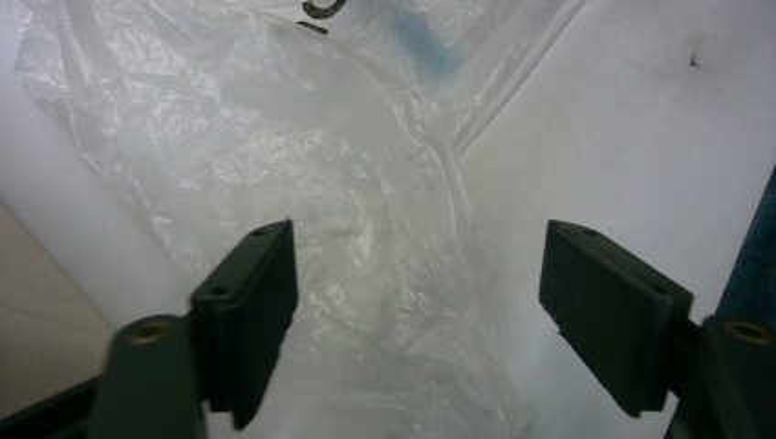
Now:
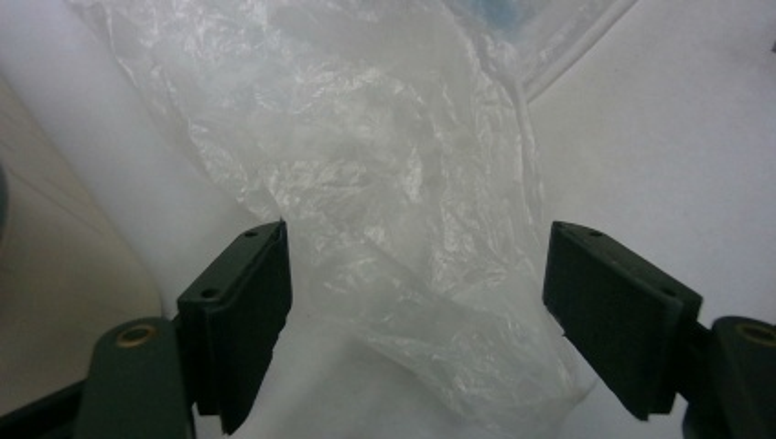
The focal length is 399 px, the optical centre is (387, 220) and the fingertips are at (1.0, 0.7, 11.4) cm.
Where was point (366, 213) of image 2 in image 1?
[328, 273]
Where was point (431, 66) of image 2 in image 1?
[369, 126]
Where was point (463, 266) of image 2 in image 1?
[420, 313]
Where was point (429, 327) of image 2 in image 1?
[389, 379]
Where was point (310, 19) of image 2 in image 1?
[257, 89]
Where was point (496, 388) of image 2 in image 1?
[452, 431]
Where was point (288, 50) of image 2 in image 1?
[241, 119]
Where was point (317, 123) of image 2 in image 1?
[274, 190]
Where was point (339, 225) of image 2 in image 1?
[302, 290]
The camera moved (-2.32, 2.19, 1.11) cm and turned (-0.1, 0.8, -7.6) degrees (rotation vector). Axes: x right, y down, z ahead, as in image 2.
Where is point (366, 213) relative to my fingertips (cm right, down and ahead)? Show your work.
Same point in image 1: (328, 273)
Lens distortion: small
Corrected for the turn = (328, 273) rotated by (0.1, -0.8, 7.6) degrees = (316, 264)
Parallax in y = 264 − 213 = 51 px
Pixels from centre = 264 − 220 = 44 px
Depth = (focal length × move down − pixels from centre × move ahead) ÷ parallax = (399 × 2.19 − 44 × 1.11) ÷ 51 = (873.81 − 48.84) ÷ 51 = 824.97 ÷ 51 = 16.2 cm
Right of the camera = (x − centre x) × depth ÷ focal length = (366 − 387) × 16.2 ÷ 399 = -0.9 cm
Down from the camera = (y − centre y) × depth ÷ focal length = (213 − 220) × 16.2 ÷ 399 = -0.3 cm
Offset = (right, down, depth) − fingertips = (-0.9, -0.3, 16.2) − (1.0, 0.7, 11.4) = (-1.9, -1.0, 4.8) cm
Between the fingers? no
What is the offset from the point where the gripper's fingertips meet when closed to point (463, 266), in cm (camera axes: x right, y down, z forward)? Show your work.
Same point in image 1: (420, 313)
Lens distortion: small
Corrected for the turn = (420, 313) rotated by (0.1, -0.8, 7.6) degrees = (402, 315)
Parallax in x = 402 − 463 = -61 px
Pixels from centre = 402 − 387 = 15 px
Depth = (focal length × move right − pixels from centre × move ahead) ÷ parallax = (399 × (-2.32) − 15 × 1.11) ÷ (-61) = (-925.68 − 16.65) ÷ (-61) = -942.33 ÷ (-61) = 15.4 cm
Right of the camera = (x − centre x) × depth ÷ focal length = (463 − 387) × 15.4 ÷ 399 = 2.9 cm
Down from the camera = (y − centre y) × depth ÷ focal length = (266 − 220) × 15.4 ÷ 399 = 1.8 cm
Offset = (right, down, depth) − fingertips = (2.9, 1.8, 15.4) − (1.0, 0.7, 11.4) = (1.9, 1.1, 4.0) cm
Between the fingers? no
